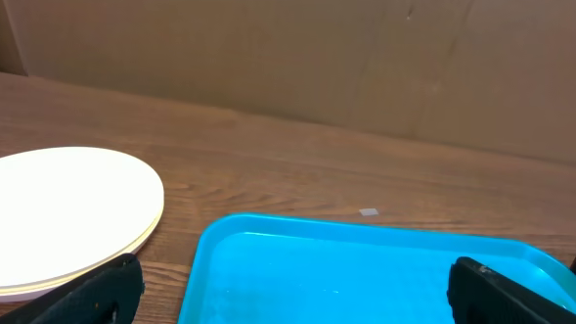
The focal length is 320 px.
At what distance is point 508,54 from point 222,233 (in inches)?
22.55

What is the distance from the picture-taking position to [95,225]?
306 millimetres

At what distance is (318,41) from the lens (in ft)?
1.746

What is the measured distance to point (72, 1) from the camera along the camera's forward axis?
0.513 m

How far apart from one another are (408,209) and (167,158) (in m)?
0.330

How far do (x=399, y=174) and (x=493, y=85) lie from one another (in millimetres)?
276

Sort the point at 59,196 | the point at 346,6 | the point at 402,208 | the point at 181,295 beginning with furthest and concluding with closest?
the point at 346,6 → the point at 402,208 → the point at 59,196 → the point at 181,295

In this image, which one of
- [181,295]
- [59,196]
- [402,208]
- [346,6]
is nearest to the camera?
[181,295]

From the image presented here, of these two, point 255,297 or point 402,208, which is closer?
point 255,297

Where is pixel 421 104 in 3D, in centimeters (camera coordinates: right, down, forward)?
(25.7, -11.1, 59.9)

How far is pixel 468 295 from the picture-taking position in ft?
0.278

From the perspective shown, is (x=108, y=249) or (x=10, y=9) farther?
(x=10, y=9)

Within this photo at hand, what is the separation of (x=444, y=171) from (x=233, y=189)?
0.368 m

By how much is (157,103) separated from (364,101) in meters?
0.373

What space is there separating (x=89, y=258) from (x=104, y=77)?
426 mm

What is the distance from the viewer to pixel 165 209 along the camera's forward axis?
34.4cm

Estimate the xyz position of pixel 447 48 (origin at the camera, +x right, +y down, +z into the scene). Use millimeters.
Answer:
(277, -197, 539)

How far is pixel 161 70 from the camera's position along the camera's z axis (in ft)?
1.872

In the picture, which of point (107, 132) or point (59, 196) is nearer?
point (59, 196)

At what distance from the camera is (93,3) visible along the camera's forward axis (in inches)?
20.19

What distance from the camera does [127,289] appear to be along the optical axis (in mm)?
90

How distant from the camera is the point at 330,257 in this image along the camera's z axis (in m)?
0.325

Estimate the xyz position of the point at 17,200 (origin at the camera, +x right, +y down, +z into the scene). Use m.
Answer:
(-0.261, 0.037, 0.311)
